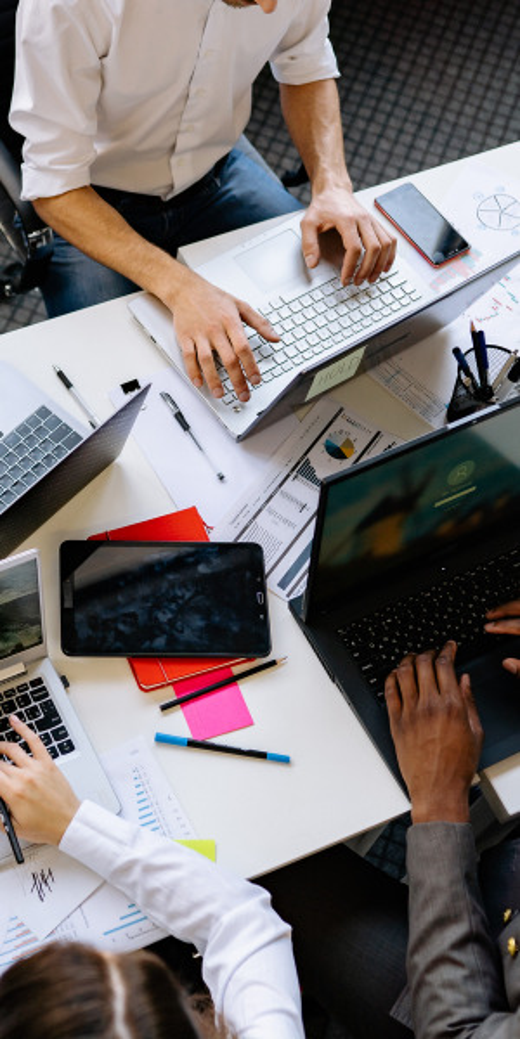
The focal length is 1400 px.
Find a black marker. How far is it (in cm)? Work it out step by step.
Location: (188, 428)
Edges: (162, 392), (222, 478)
Size in the image = sqrt((222 - 162)**2 + (478 - 392)**2) = 105 px
Real size ~ 12.8 cm
Distance from the camera = focal length * real size / size in the image = 1400 * 12.8 / 105 = 170.7 cm
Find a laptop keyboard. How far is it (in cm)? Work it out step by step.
Location: (323, 322)
Edges: (221, 374), (409, 281)
Size in the image = sqrt((409 - 221)**2 + (374 - 281)**2) = 210 px
Real size ~ 25.9 cm
Distance from the camera = focal length * real size / size in the image = 1400 * 25.9 / 210 = 172.7 cm
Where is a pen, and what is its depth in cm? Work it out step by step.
Location: (222, 748)
Edges: (156, 736), (290, 761)
Size in the image = sqrt((290 - 156)**2 + (761 - 736)**2) = 136 px
Real size ~ 14.9 cm
Distance from the camera = focal length * real size / size in the image = 1400 * 14.9 / 136 = 153.4 cm
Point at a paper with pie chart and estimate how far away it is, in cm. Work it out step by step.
Location: (300, 490)
Edges: (267, 584), (349, 411)
Size in the image = sqrt((349 - 267)**2 + (584 - 411)**2) = 191 px
Real size ~ 23.0 cm
Distance from the camera = focal length * real size / size in the image = 1400 * 23.0 / 191 = 168.6 cm
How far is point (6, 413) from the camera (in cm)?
164.6
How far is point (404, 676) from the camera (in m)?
1.570
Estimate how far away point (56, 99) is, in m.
1.657
